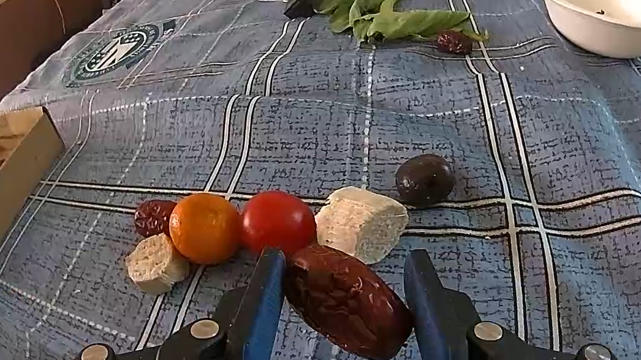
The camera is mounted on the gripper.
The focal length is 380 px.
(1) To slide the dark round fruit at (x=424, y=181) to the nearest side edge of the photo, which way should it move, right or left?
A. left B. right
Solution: B
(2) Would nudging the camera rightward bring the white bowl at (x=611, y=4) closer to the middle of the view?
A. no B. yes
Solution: B
